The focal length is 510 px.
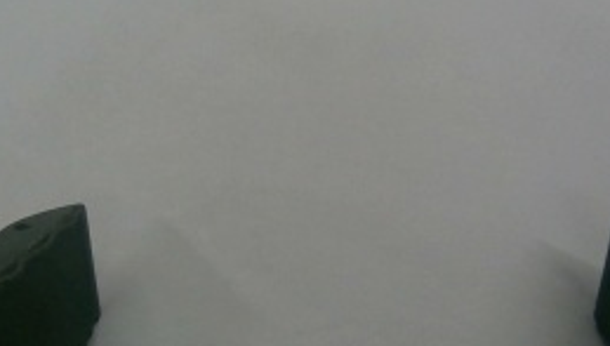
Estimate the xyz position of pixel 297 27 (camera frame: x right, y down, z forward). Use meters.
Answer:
(-0.002, -0.037, 0.131)

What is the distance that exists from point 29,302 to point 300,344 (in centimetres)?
4.9

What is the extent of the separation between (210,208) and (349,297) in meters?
0.034

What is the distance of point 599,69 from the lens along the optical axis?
0.126 metres

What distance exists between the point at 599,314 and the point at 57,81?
0.416 ft

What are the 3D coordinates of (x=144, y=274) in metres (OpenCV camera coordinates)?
(-0.032, 0.020, 0.100)

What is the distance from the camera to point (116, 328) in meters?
0.095

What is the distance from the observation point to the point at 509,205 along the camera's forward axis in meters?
0.108

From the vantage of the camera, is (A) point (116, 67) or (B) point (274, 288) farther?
(A) point (116, 67)

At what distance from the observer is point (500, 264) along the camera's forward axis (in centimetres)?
10.2

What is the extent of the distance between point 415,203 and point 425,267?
0.014 m

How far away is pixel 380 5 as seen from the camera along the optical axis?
0.135 metres

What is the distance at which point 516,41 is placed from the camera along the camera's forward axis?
0.130 m

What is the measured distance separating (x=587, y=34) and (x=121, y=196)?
12.0 centimetres

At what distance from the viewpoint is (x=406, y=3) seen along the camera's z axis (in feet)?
0.444

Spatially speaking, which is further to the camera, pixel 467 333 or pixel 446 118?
pixel 446 118

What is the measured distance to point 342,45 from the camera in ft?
0.420

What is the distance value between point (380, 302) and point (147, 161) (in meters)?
0.058

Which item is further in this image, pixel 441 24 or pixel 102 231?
pixel 441 24

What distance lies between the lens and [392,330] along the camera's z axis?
96mm

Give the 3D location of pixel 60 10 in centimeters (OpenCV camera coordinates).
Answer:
(-6.3, -4.2, 13.3)
